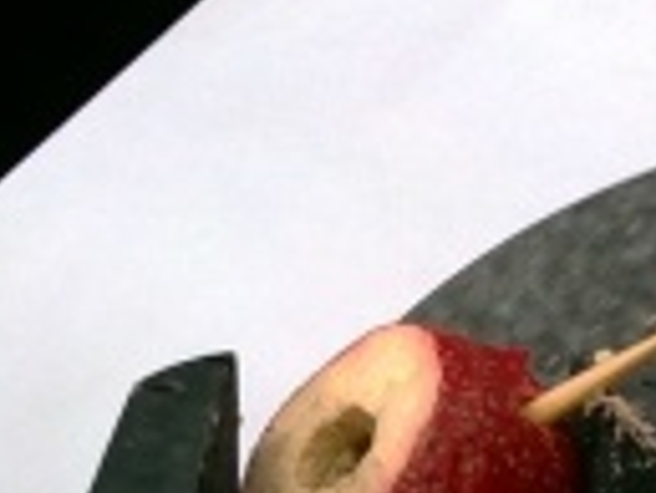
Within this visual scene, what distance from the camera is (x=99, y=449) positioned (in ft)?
1.06

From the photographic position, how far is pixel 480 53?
0.39 m

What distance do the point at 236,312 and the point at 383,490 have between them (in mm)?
260

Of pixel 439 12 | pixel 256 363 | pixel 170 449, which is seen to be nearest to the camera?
pixel 170 449

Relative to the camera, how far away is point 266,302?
0.34 meters

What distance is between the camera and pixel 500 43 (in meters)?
0.39

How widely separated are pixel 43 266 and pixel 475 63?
0.604 feet

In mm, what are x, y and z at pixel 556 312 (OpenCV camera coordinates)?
(50, 15, 243)

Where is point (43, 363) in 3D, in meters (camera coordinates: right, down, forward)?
(-0.098, 0.041, 0.378)

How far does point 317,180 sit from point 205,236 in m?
0.04

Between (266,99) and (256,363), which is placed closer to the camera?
(256,363)

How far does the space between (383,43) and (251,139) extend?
0.06m

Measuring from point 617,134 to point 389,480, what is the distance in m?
0.25

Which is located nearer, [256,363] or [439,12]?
[256,363]

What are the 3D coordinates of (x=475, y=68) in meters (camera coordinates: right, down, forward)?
(0.050, -0.059, 0.383)

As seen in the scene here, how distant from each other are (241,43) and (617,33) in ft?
0.67

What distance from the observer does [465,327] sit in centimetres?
24.9

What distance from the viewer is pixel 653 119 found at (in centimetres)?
30.9

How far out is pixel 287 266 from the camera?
13.64 inches

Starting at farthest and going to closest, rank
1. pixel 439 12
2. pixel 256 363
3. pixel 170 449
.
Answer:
pixel 439 12 → pixel 256 363 → pixel 170 449

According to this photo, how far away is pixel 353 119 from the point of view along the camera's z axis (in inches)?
15.73

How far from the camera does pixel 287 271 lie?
34.5 cm
